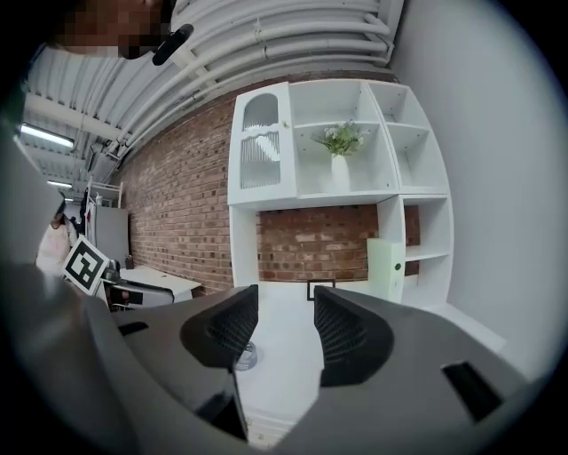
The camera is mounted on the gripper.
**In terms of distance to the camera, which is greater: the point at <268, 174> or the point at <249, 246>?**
the point at <249, 246>

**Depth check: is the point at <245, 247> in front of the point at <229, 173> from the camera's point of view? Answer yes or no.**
no

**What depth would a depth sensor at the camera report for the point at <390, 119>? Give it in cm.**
60.9 cm

